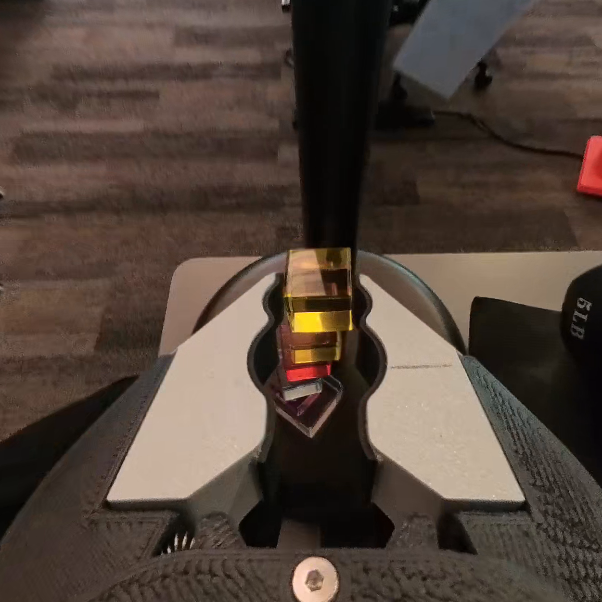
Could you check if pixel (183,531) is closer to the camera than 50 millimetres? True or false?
false
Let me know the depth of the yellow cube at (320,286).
around 141 millimetres
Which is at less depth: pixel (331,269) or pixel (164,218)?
pixel (331,269)
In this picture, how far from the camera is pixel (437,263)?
around 398 millimetres
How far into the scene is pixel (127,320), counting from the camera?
around 1162 millimetres
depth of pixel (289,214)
around 1346 millimetres
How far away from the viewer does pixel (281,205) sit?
around 1370 millimetres
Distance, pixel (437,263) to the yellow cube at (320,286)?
around 292 millimetres
